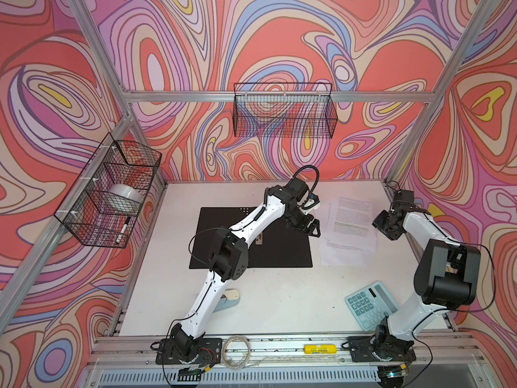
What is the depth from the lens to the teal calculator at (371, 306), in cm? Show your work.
Real size ≈ 13.9 cm
Edges: (354, 316), (388, 295)
Apparent size = sqrt((388 - 354)^2 + (316 - 295)^2) = 40 px
Focal length ≈ 240 px
Distance = focal length * real size / apparent size = 240 * 13.9 / 40 = 83.4 cm
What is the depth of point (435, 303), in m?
0.522
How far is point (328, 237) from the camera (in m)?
1.023
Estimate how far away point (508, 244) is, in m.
0.652
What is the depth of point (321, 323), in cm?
82.0
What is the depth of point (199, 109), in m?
0.982
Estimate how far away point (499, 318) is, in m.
0.680
